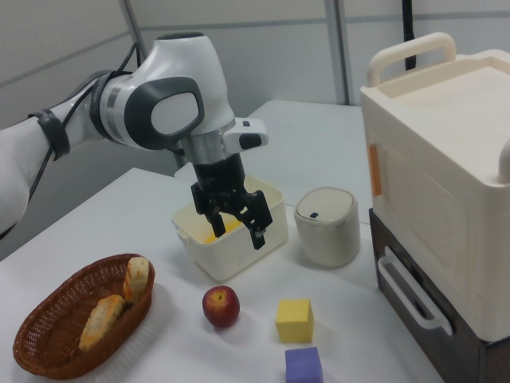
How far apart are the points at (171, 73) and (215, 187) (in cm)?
18.8
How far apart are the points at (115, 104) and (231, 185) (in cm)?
21.3
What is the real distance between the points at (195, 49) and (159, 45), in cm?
4.8
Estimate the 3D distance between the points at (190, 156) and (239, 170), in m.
0.08
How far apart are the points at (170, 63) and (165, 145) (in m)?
0.11
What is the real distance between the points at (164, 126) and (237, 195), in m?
0.18
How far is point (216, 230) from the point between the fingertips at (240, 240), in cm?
4.8
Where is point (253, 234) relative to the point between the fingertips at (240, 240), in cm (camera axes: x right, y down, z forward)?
2.2, -1.4, -5.2
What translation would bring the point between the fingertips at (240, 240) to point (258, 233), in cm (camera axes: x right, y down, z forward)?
3.1, -1.7, -5.5
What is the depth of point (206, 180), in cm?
73.5
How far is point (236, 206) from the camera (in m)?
0.76
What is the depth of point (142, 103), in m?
0.60
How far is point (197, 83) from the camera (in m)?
0.65
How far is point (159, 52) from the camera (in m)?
0.64
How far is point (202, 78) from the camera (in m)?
0.65
